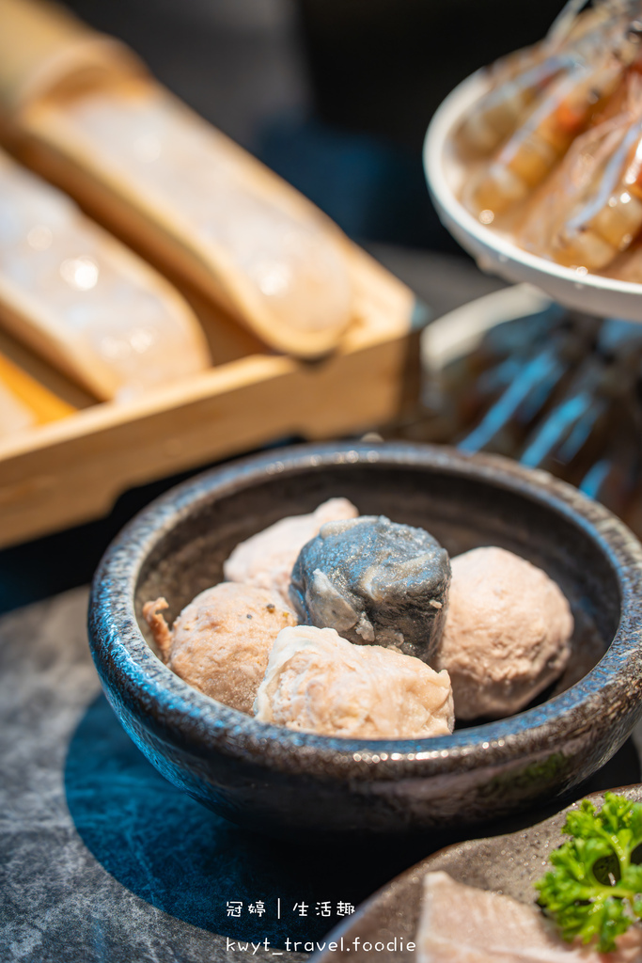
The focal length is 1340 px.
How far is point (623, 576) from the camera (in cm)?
28.7
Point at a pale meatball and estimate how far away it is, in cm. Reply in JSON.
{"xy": [351, 689], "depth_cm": 26.0}
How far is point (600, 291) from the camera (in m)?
0.308
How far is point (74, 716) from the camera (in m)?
0.340
